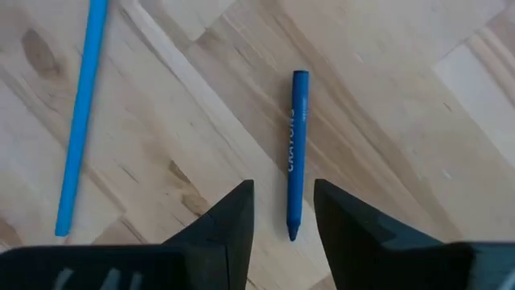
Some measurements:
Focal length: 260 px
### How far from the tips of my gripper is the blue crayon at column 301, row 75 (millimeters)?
56

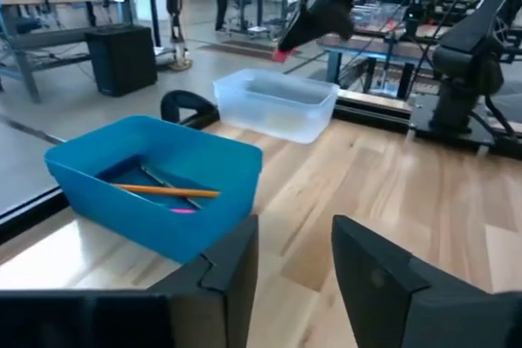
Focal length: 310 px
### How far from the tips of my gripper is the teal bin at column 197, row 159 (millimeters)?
281

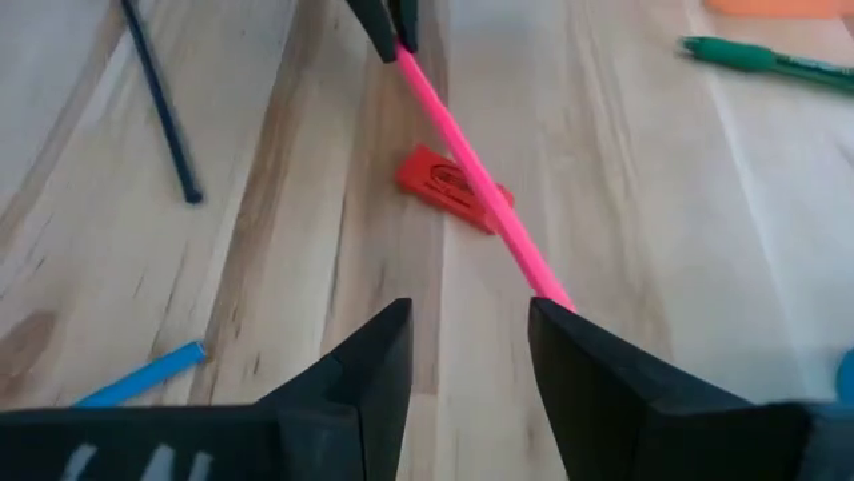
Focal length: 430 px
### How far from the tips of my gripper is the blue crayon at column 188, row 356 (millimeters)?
110

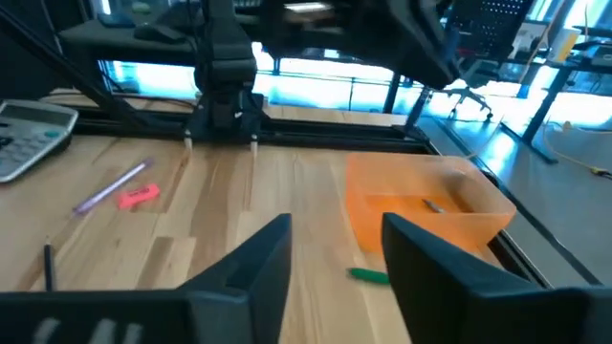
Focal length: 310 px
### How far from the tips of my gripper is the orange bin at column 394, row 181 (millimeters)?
361

